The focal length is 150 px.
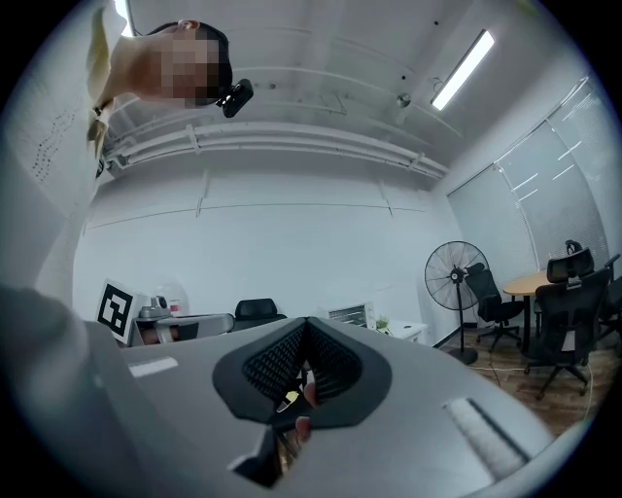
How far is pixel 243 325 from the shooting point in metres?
1.071

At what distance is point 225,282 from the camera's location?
1245mm

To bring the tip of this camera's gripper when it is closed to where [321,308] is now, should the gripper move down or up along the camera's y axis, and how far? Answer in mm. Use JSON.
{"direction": "down", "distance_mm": 557}

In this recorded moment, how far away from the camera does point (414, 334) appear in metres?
0.871

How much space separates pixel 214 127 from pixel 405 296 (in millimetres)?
2824

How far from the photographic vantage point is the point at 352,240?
1642mm

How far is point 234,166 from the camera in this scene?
5.335 feet

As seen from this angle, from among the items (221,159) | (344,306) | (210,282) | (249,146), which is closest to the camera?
(344,306)

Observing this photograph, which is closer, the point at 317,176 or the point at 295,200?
the point at 295,200

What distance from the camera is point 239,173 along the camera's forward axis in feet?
5.280

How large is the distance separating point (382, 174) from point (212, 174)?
250.0 cm

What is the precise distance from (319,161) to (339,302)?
1.835 meters

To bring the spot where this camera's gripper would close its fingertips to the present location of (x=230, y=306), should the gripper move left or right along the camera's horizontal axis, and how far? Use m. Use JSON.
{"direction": "left", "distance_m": 0.721}

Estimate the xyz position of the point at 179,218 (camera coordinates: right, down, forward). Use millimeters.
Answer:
(-1459, -306, 1300)

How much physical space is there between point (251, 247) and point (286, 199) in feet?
2.175

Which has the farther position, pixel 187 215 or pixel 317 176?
pixel 317 176

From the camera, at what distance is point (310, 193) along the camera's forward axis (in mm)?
1717

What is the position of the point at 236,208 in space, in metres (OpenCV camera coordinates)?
(-0.800, -0.404, 1.472)

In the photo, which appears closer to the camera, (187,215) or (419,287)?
(187,215)

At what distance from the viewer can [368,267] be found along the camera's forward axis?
1586 mm

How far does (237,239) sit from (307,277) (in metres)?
0.795

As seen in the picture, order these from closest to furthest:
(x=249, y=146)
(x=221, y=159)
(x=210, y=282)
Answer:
(x=210, y=282) → (x=249, y=146) → (x=221, y=159)

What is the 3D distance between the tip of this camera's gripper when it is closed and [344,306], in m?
1.082

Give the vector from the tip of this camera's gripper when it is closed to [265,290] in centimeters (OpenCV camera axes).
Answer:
(-40.8, 36.2, 119.8)

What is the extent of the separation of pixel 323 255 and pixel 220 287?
1061 millimetres

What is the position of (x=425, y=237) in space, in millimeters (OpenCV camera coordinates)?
(1783, -124, 1943)

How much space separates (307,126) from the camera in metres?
1.266
